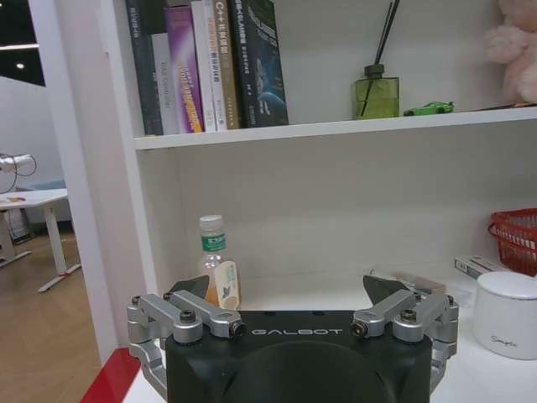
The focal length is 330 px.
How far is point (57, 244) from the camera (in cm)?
283.7
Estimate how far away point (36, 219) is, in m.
4.686
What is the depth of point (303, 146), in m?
0.749
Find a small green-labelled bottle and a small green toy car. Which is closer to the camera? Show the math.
Small green-labelled bottle: at (375, 94), depth ≈ 69.2 cm
Small green toy car: at (433, 108), depth ≈ 53.2 cm
Comparison: 53.2 < 69.2
Closer to the camera: small green toy car
